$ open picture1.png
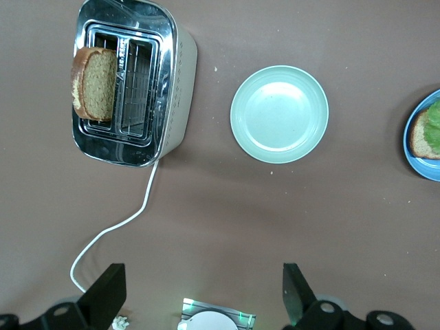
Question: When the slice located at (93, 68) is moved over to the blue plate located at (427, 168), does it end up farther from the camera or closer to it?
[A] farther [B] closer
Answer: A

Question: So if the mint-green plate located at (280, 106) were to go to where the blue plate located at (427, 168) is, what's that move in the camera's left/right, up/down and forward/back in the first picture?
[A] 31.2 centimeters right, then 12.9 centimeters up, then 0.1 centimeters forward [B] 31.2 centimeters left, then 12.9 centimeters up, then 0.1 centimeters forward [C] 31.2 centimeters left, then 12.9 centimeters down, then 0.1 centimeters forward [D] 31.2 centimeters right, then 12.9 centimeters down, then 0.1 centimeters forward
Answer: D

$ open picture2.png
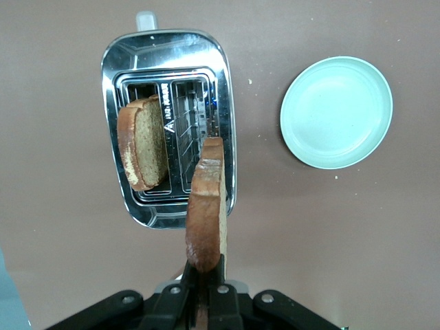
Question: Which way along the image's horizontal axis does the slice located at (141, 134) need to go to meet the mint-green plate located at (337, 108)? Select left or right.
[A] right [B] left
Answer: A

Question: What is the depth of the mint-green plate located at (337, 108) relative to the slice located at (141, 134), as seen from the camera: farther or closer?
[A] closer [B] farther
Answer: B

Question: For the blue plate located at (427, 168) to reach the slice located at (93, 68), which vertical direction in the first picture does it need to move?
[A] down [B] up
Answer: B

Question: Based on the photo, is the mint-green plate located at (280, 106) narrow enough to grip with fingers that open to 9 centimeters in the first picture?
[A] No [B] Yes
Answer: A

